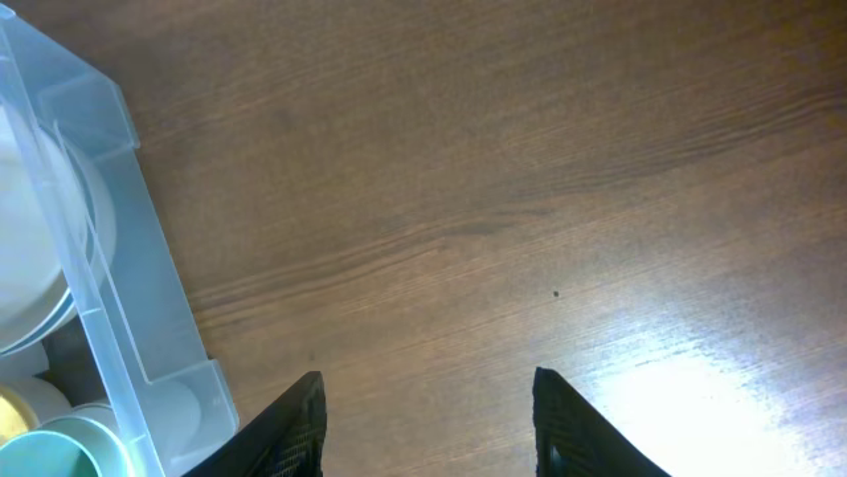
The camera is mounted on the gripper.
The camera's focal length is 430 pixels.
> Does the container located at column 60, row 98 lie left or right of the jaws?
My answer: left.
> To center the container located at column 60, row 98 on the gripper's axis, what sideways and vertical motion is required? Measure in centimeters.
Go 28.5 cm to the left and 3.1 cm up.
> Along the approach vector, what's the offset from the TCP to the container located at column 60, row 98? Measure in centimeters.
27.6 cm along the approach axis.
